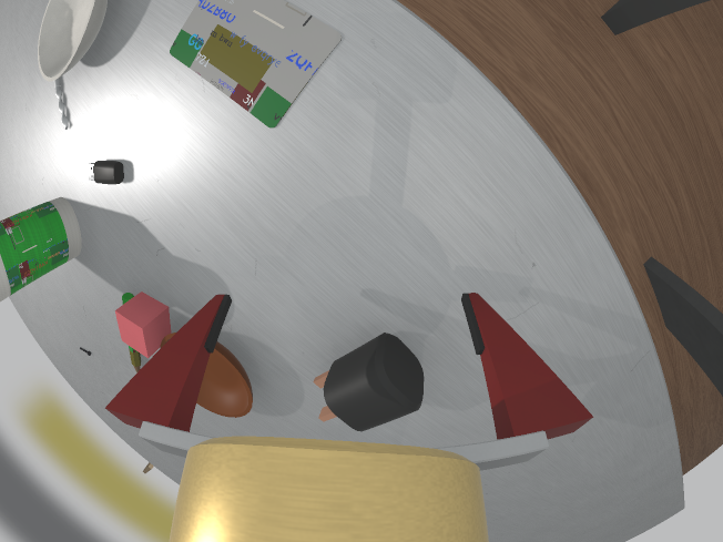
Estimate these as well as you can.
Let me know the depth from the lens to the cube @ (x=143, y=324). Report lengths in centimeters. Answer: 16.9
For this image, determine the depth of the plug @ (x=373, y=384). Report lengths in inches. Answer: 5.2
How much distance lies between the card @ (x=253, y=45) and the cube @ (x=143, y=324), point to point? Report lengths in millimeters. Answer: 179
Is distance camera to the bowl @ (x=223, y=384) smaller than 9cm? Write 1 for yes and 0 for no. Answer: 0
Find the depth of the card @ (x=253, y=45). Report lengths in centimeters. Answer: 11.1
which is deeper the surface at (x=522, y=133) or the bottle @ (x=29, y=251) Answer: bottle @ (x=29, y=251)
